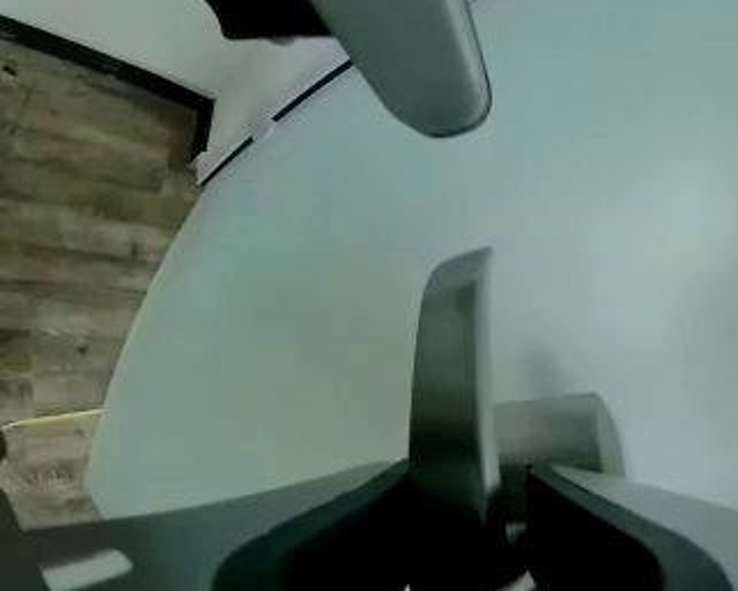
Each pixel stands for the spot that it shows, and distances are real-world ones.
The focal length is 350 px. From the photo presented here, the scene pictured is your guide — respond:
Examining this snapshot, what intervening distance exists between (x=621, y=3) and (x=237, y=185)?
963mm

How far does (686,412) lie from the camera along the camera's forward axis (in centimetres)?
26.7

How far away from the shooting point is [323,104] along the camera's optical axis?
79.2 centimetres

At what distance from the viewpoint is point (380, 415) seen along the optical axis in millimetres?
551

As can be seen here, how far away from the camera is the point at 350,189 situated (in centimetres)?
66.4

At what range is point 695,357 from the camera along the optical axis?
26.9cm

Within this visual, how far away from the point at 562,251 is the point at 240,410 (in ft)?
2.530

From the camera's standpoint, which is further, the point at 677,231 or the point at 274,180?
the point at 274,180

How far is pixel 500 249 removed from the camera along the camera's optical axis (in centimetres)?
45.3

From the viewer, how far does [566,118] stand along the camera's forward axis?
412 mm

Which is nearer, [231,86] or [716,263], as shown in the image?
[716,263]

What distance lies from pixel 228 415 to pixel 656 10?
1.190 metres

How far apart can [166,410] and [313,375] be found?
788mm

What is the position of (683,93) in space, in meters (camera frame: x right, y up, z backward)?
(0.400, 0.289, -0.302)

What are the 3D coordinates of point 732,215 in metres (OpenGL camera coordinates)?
(0.412, 0.103, -0.256)

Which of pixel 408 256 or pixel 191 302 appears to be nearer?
pixel 408 256

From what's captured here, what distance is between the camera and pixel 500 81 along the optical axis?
49.0 centimetres

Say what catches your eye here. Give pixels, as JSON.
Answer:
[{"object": "door handle", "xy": [449, 385]}]
